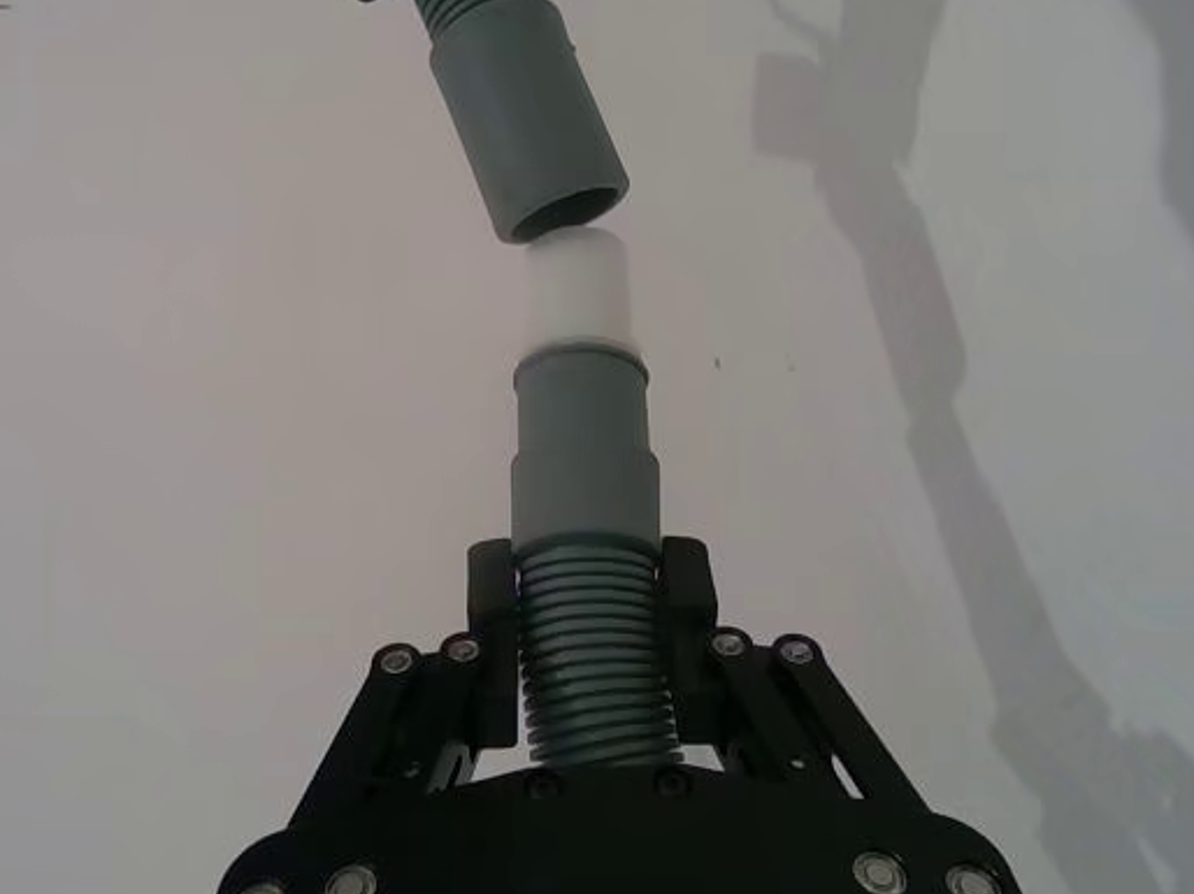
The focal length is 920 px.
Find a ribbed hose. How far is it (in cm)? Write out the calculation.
Location: (591, 655)
Edges: (523, 660), (657, 650)
Apparent span = √((657 - 523)² + (660 - 650)²) = 134 px
Physical span ≈ 2.1 cm
Distance from the camera = focal length · physical span / apparent span = 920 · 2.1 / 134 = 14.4 cm
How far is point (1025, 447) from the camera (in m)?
0.18
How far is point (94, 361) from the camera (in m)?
0.37
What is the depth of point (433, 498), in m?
0.35
